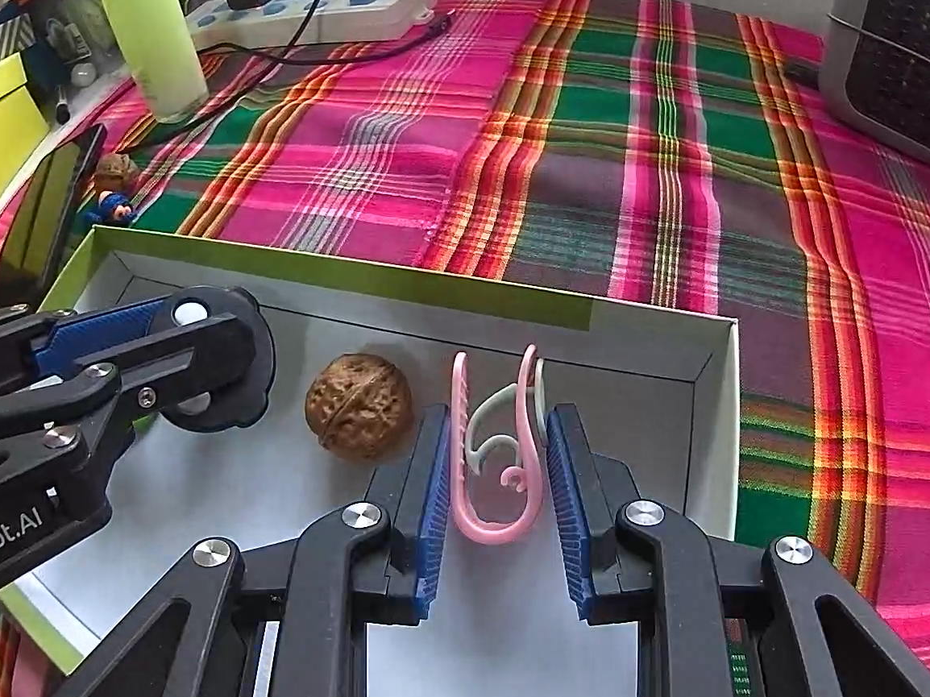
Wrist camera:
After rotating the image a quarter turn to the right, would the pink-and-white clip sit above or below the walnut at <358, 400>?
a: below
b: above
a

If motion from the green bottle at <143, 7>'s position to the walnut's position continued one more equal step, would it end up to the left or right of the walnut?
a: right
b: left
a

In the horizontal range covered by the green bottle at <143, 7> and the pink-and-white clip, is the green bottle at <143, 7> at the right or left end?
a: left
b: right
a

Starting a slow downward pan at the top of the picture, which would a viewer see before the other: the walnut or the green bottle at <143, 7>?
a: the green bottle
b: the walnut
a

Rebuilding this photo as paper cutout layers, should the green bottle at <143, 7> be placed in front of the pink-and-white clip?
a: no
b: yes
a

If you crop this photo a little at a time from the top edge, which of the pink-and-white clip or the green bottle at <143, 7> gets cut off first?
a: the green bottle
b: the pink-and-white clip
a

